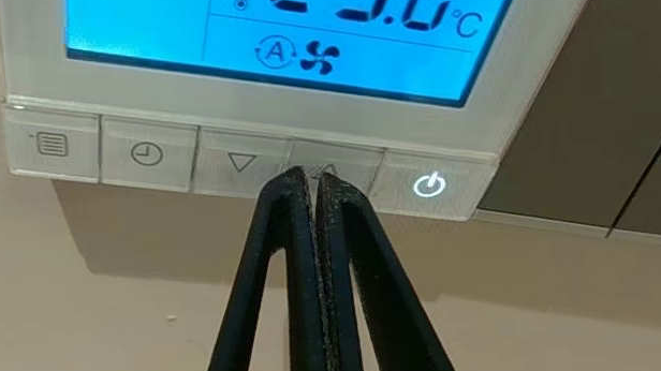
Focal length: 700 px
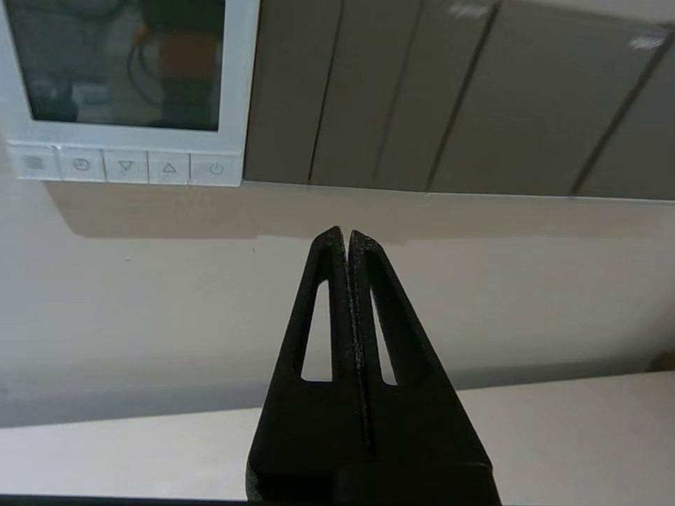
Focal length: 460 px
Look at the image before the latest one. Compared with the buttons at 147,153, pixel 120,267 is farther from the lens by 4.3cm.
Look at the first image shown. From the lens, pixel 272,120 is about 11.6cm away.
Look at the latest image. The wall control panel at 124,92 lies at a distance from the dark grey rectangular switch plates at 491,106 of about 14.4cm.
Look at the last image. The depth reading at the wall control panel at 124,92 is 15.5cm.
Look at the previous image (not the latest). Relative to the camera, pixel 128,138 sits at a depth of 11.5cm.
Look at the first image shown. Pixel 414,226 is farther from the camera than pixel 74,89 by 5.3cm.
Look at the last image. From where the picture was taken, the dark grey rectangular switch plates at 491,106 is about 19.6cm away.
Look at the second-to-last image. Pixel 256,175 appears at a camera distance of 12.3cm.
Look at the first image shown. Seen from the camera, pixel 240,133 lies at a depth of 11.7cm.
